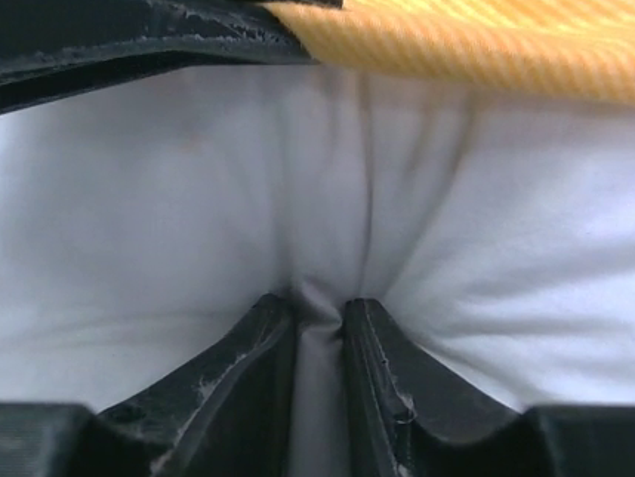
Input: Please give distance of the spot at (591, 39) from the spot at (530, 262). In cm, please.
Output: 4.4 centimeters
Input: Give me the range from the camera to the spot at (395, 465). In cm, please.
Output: 6.9 centimeters
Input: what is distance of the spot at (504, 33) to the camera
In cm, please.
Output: 10.7 centimeters
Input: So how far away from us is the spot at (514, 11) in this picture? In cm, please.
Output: 11.2 centimeters
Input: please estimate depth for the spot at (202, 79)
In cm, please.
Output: 13.1 centimeters
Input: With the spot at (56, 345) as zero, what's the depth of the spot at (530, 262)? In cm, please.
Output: -3.0 centimeters
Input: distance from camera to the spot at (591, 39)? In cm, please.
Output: 10.7 centimeters
